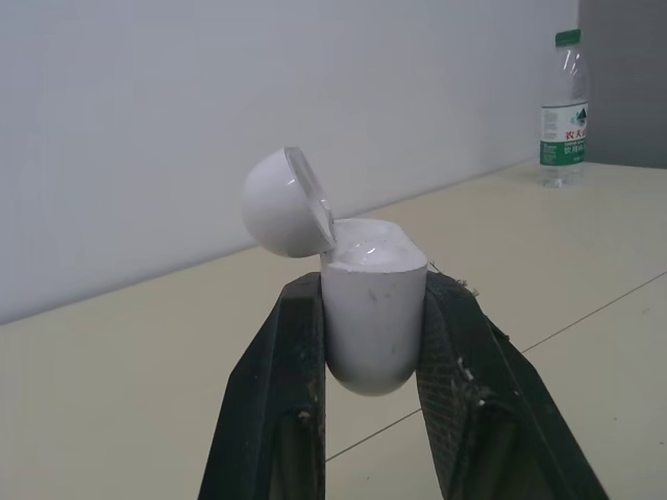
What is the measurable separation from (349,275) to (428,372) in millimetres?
24

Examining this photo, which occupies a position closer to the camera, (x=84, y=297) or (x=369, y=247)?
(x=369, y=247)

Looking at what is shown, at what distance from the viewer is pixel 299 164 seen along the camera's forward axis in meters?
0.077

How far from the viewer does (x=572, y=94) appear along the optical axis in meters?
0.620

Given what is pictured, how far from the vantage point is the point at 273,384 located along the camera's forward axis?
62 mm

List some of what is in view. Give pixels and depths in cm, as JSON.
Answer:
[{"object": "earbud case", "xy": [373, 313], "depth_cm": 7.4}, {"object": "lid", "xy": [285, 204], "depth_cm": 7.1}]

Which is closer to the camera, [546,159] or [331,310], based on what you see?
[331,310]

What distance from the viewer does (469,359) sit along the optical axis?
0.064 metres

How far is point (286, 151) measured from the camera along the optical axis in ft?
0.242

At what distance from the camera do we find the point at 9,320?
55.4 cm

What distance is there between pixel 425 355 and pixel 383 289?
17 mm

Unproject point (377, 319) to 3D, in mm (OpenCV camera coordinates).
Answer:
(8, 13, 75)

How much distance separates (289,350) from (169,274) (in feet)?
1.902

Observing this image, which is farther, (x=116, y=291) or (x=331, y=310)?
(x=116, y=291)

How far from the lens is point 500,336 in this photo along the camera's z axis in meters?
0.069

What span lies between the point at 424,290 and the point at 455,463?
0.030 m

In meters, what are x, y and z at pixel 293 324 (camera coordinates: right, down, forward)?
(-0.007, 0.013, 0.071)

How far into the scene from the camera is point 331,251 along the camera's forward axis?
0.258 ft
